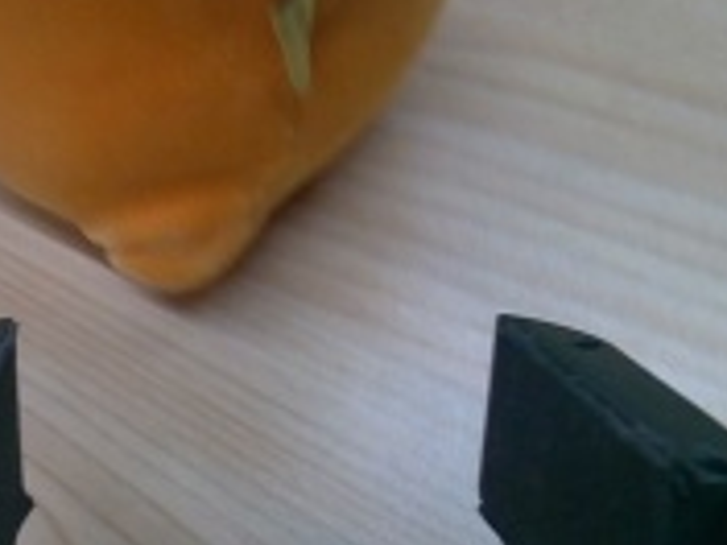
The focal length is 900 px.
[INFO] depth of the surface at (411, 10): 5 in
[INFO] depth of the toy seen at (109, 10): 4 in
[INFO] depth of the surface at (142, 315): 6 in
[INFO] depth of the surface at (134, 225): 5 in
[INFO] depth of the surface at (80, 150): 5 in
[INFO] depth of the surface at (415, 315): 6 in
